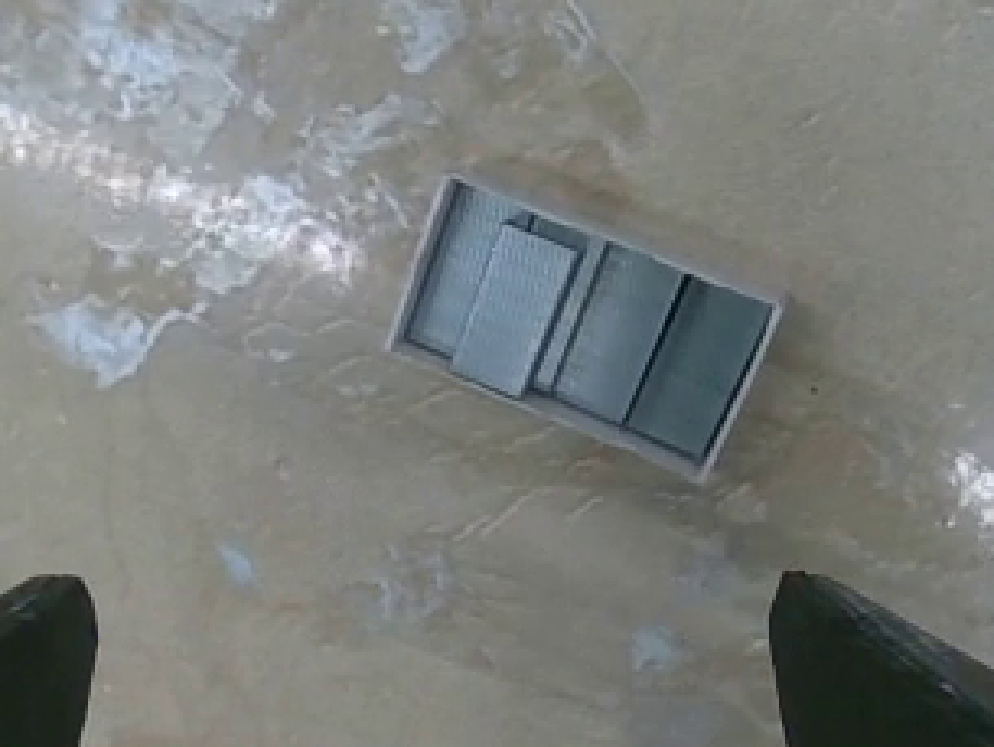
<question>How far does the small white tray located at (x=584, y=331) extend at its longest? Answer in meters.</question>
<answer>0.055 m</answer>
